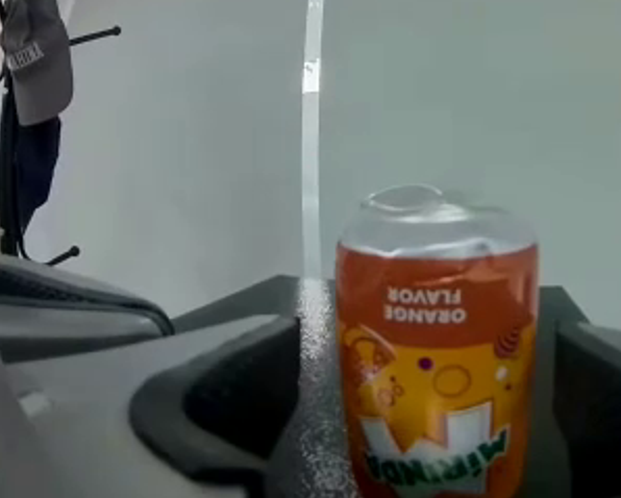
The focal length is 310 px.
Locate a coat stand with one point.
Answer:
(9,165)

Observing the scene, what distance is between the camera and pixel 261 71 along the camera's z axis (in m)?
0.707

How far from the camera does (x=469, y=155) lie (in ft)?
1.631

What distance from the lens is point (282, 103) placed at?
68.9cm

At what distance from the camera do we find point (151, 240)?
3.429 ft

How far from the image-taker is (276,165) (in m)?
0.729

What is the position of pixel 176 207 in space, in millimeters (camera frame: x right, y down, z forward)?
(-394, -108, 947)

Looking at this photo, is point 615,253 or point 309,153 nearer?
point 615,253

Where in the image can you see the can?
(434, 365)

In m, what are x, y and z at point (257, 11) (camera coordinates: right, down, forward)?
(-0.178, -0.586, 0.688)

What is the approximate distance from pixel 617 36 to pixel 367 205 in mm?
599

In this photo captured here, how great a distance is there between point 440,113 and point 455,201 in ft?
0.560

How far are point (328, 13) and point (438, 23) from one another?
263mm

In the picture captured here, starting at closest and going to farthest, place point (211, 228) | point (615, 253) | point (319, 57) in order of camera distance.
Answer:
point (615, 253)
point (319, 57)
point (211, 228)

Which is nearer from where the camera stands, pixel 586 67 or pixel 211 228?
pixel 586 67

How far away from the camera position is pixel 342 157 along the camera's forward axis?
635 mm

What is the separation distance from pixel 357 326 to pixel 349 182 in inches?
22.92

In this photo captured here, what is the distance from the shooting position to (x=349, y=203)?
2.130 ft

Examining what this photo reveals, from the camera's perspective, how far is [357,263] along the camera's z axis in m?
0.079
